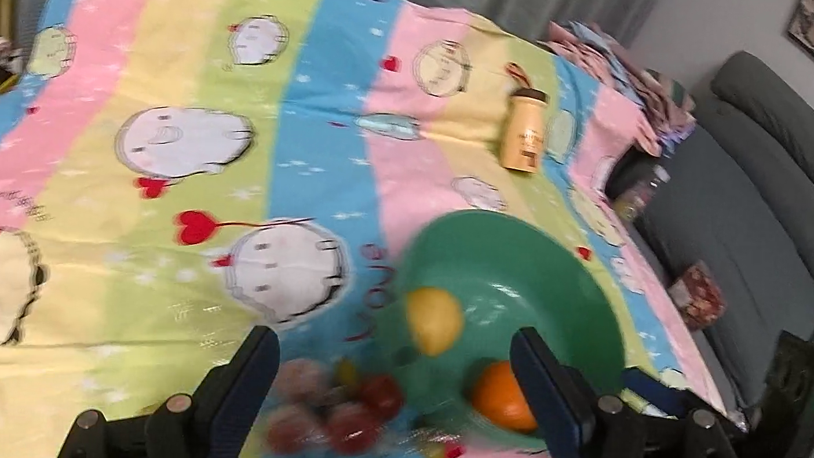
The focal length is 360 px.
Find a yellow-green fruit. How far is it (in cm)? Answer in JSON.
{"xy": [434, 312], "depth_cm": 24.8}
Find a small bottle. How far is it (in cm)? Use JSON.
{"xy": [521, 147], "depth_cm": 53.3}
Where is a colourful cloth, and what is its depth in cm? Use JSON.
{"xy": [225, 134], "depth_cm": 36.9}
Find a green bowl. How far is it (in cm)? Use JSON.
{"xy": [512, 278], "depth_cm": 34.0}
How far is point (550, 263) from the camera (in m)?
0.323
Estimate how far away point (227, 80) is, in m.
0.415
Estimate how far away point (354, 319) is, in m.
0.276
